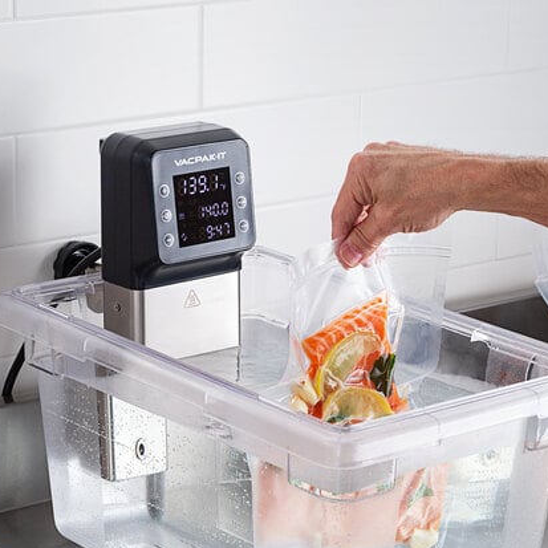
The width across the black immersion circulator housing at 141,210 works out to 0.13 metres.
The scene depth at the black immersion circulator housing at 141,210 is 2.14 metres.
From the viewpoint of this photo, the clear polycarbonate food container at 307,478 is 1.94 metres away.
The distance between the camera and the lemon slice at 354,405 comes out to 2.06 metres.
